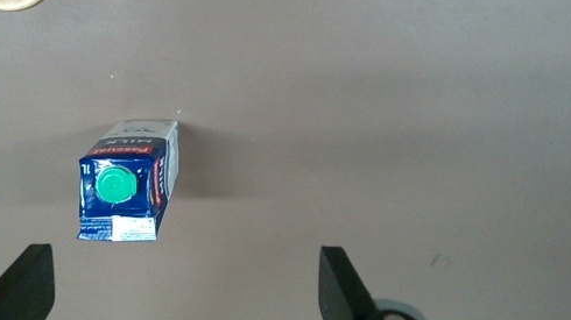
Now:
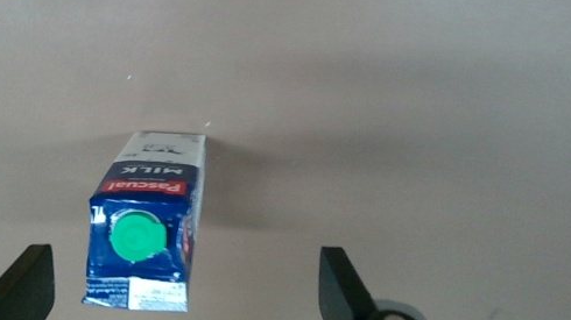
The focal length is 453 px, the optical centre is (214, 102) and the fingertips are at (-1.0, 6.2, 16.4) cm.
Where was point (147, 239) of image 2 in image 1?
[123, 186]
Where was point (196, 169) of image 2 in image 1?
[165, 140]
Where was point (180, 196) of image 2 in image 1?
[147, 154]
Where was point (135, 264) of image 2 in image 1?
[115, 206]
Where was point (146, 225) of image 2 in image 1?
[122, 176]
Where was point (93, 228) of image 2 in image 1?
[83, 180]
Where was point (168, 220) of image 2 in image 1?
[138, 172]
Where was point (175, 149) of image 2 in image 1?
[149, 129]
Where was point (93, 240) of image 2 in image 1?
[83, 188]
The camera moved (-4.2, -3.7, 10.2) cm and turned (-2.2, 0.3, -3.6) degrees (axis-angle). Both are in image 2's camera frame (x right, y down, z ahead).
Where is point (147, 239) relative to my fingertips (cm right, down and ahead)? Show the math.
Same point in image 1: (123, 186)
Lens distortion: small
Corrected for the turn = (123, 186) rotated by (2.2, -0.3, 3.6) degrees = (117, 162)
Parallax in y = 162 - 239 = -77 px
Pixels from centre = 162 - 102 = 60 px
Depth = (focal length × move down - pixels from centre × move ahead) / parallax = (453 × (-3.7) - 60 × 10.2) / (-77) = (-1676.1 - 612) / (-77) = -2288.1 / (-77) = 29.7 cm
Right of the camera = (x - centre x) × depth / focal length = (147 - 214) × 29.7 / 453 = -4.4 cm
Down from the camera = (y - centre y) × depth / focal length = (239 - 102) × 29.7 / 453 = 9.0 cm
From the fingertips = (right, down, depth) - fingertips = (-4.4, 9.0, 29.7) - (-1.0, 6.2, 16.4) = (-3.4, 2.8, 13.3) cm
Is that point where the fingertips would close? no
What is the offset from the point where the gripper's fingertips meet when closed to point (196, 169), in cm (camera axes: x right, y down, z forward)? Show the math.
Same point in image 1: (165, 140)
Lens distortion: small
Corrected for the turn = (165, 140) rotated by (2.2, -0.3, 3.6) degrees = (161, 119)
Parallax in y = 119 - 169 = -50 px
Pixels from centre = 119 - 102 = 17 px
Depth = (focal length × move down - pixels from centre × move ahead) / parallax = (453 × (-3.7) - 17 × 10.2) / (-50) = (-1676.1 - 173.4) / (-50) = -1849.5 / (-50) = 37.0 cm
Right of the camera = (x - centre x) × depth / focal length = (196 - 214) × 37.0 / 453 = -1.5 cm
Down from the camera = (y - centre y) × depth / focal length = (169 - 102) × 37.0 / 453 = 5.5 cm
From the fingertips = (right, down, depth) - fingertips = (-1.5, 5.5, 37.0) - (-1.0, 6.2, 16.4) = (-0.5, -0.7, 20.6) cm
Is that point where the fingertips would close? no
